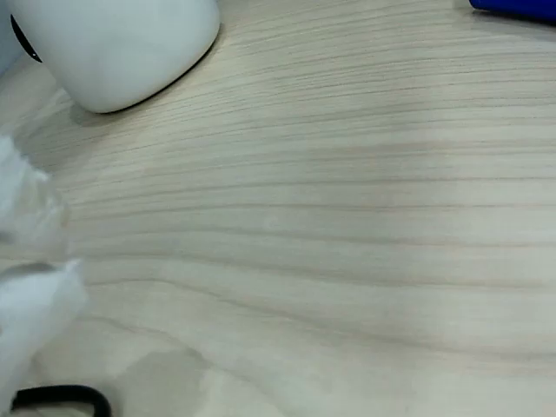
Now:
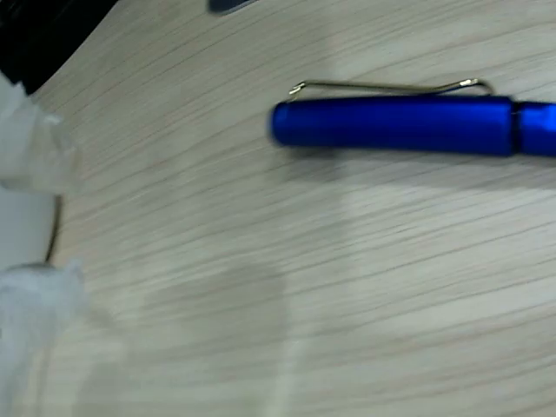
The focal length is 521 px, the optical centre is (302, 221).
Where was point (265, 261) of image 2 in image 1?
[451, 64]
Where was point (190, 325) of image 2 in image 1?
[364, 96]
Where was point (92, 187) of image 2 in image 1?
[264, 26]
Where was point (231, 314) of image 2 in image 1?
[412, 90]
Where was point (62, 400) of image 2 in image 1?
[163, 164]
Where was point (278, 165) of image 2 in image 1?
[463, 22]
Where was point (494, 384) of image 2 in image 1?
out of view
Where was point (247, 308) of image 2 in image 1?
[430, 87]
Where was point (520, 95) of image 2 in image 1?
out of view
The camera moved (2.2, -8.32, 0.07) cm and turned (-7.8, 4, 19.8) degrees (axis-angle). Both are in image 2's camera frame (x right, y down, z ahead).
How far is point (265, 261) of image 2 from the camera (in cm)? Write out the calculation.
Same point in image 1: (451, 64)
Lens distortion: too large to triangulate
Estimated depth ≈ 13.0 cm
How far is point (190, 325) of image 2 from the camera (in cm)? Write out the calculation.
Same point in image 1: (364, 96)
Lens distortion: small
Corrected for the turn = (364, 96) rotated by (7.8, -4, -19.8) degrees = (270, 12)
Parallax in y = 12 - 325 = -313 px
Pixels from centre = 12 - 221 = -209 px
Depth = (focal length * move down - pixels from centre * move ahead) / parallax = (521 * (-8.32) - (-209) * 0.07) / (-313) = (-4334.72 - (-14.63)) / (-313) = -4320.09 / (-313) = 13.8 cm
